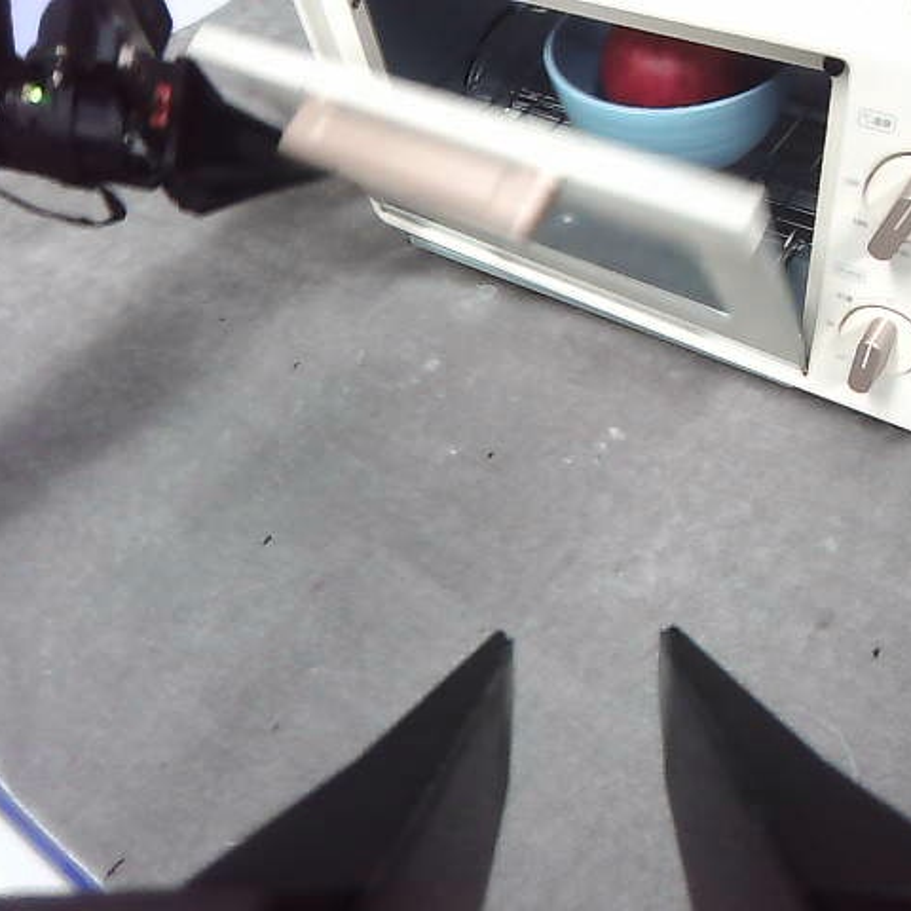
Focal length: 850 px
the red apple distance to camera: 37.7 cm
horizontal and vertical end effector correction for the red apple: right 3.9 cm, up 9.3 cm
gripper-frame in-plane gripper move to the blue bowl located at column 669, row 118: right 3.7 cm, up 7.3 cm
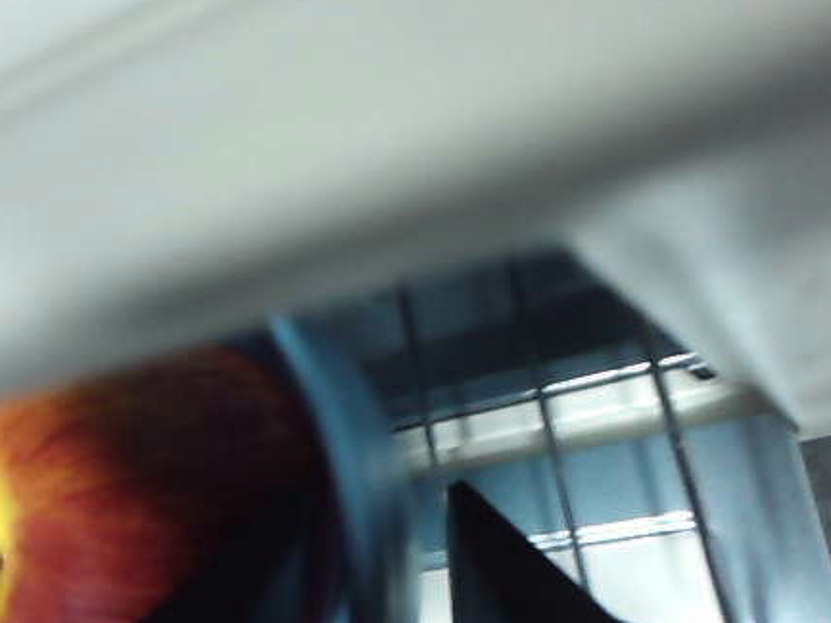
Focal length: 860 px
the apple located at column 31, row 558 distance to camera: 11.1 cm
